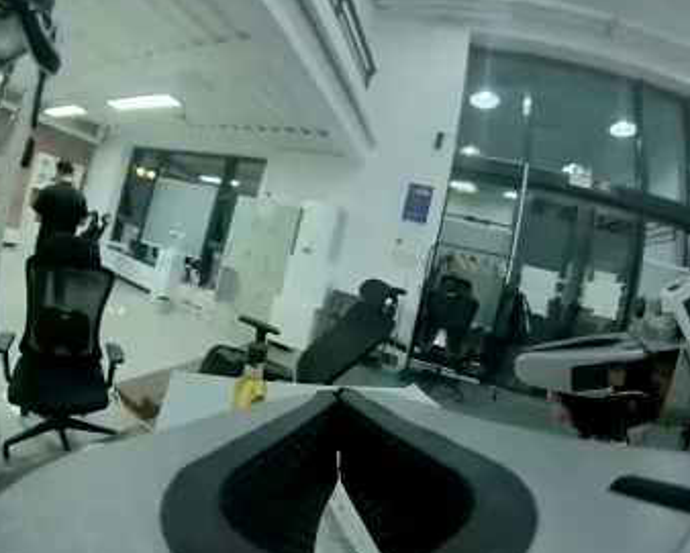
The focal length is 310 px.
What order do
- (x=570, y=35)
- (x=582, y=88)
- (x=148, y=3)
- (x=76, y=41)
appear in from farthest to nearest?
(x=582, y=88) → (x=570, y=35) → (x=76, y=41) → (x=148, y=3)

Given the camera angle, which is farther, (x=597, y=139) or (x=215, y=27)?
(x=597, y=139)

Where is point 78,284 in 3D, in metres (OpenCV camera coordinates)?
(-1.525, 0.085, 1.441)

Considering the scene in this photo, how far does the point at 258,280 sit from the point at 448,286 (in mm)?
2099

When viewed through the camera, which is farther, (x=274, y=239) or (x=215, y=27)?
(x=274, y=239)

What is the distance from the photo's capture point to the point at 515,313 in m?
3.149

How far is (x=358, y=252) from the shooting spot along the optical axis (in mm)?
3657

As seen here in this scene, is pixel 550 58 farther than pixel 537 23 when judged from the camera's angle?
Yes

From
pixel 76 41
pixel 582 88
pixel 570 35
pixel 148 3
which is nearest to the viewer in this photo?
pixel 148 3

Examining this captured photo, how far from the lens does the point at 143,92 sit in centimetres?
284.7

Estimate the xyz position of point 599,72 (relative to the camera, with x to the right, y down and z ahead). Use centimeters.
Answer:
(369.3, -278.7, 314.0)

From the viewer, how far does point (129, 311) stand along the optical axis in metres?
3.457

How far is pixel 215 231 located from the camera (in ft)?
14.591

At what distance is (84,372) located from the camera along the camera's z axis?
1.387 m

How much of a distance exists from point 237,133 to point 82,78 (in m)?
2.260

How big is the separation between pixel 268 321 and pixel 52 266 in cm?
231.6

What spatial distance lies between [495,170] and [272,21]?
3.093 m

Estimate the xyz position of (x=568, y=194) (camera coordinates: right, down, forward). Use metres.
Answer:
(2.781, -0.947, 3.298)

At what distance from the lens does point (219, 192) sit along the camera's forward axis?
4422 mm

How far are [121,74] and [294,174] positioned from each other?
2.385 m

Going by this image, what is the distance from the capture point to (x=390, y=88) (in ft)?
11.801

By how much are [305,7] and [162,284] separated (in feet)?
13.025

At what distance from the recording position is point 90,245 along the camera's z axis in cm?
147.5
